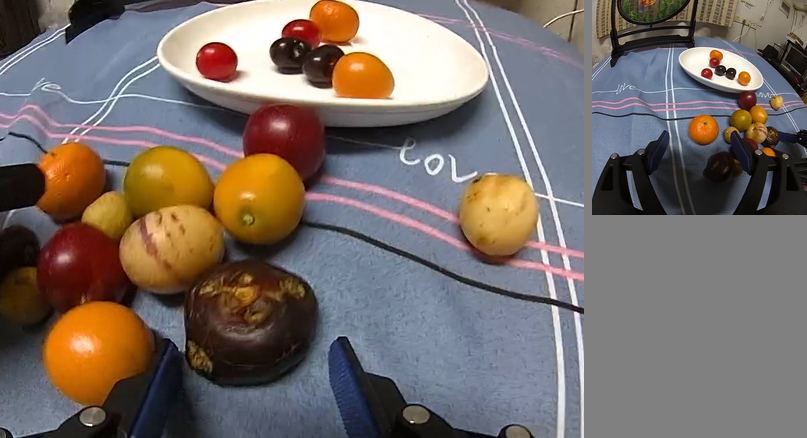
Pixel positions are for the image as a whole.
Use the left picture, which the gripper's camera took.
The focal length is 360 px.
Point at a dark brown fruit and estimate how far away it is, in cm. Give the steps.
Pixel: (250, 322)
Opposite edges: (184, 322), (316, 322)
Size in the image = 316 - 184 = 132 px
True size: about 4.4 cm
Depth = focal length * true size / size in the image = 360 * 4.4 / 132 = 12.0 cm
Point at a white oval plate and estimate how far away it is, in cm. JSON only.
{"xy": [425, 68], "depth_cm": 23.8}
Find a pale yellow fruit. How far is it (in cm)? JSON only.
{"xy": [499, 214], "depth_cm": 12.3}
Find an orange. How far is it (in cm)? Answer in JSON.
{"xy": [98, 351], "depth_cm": 9.9}
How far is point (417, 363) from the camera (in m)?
0.117
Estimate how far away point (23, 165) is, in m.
0.124
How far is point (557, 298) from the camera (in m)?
0.118
